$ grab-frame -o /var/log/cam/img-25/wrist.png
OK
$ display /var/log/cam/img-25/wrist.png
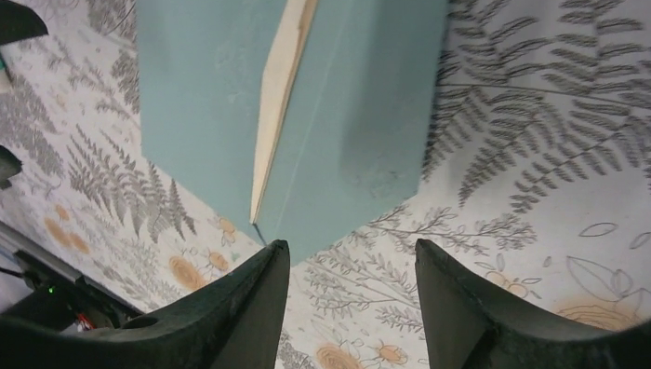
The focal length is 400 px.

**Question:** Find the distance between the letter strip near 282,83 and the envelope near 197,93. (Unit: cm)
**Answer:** Roughly 6.0 cm

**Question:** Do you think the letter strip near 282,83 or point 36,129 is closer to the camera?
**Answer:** The letter strip near 282,83

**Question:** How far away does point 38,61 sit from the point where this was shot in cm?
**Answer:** Roughly 29.3 cm

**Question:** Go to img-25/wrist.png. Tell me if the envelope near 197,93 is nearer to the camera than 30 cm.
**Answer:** Yes

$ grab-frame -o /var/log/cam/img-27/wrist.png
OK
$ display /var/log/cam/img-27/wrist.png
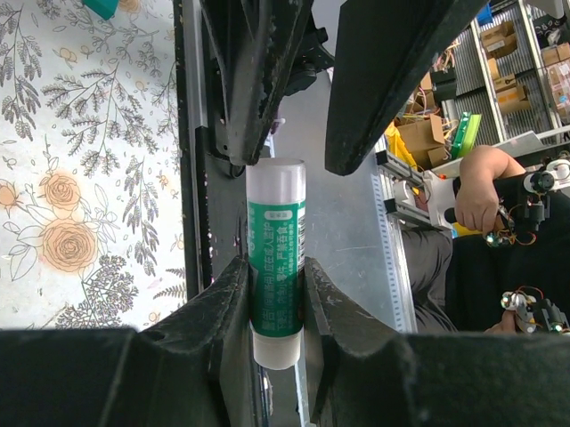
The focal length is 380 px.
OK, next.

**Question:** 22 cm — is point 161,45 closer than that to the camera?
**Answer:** No

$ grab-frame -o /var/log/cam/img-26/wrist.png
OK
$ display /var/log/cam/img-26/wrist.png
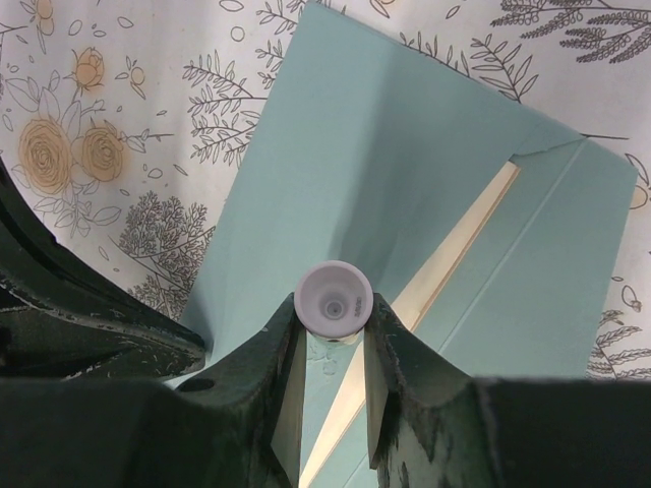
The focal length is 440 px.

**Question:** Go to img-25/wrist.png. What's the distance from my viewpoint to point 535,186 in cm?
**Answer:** Roughly 14.4 cm

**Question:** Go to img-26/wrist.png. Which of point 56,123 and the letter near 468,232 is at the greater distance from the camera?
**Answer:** Point 56,123

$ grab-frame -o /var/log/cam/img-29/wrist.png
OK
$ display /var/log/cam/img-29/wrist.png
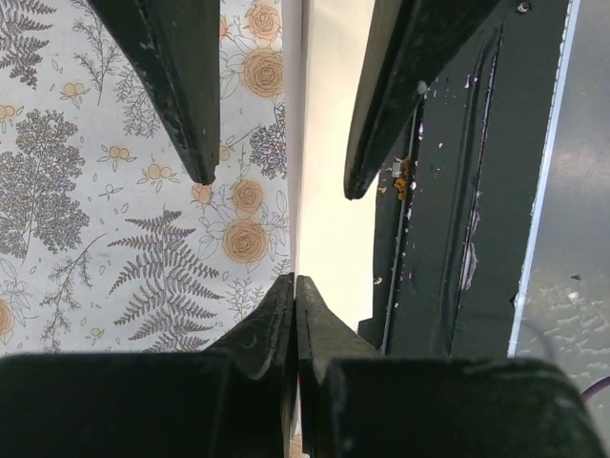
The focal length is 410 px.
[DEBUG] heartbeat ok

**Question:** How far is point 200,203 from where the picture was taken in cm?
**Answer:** Roughly 36.1 cm

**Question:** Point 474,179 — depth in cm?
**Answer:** Roughly 37.8 cm

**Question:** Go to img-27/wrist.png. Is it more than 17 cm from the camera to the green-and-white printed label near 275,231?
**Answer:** No

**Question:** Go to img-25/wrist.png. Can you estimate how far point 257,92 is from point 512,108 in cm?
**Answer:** Roughly 11.5 cm

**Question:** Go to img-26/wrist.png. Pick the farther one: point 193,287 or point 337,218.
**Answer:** Point 193,287

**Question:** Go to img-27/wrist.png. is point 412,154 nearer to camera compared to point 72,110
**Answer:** No

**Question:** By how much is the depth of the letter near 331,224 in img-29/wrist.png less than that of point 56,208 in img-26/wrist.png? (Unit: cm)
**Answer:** 4.7 cm

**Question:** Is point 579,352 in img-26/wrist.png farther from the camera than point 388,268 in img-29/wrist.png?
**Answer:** No

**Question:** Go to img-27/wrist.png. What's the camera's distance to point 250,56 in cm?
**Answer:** Roughly 9.7 cm

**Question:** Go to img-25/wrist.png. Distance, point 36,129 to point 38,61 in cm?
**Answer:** Roughly 8.3 cm

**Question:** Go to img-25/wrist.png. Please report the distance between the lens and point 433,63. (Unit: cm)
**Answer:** Roughly 14.3 cm

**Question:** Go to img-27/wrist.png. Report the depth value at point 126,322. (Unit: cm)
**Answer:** Roughly 30.6 cm

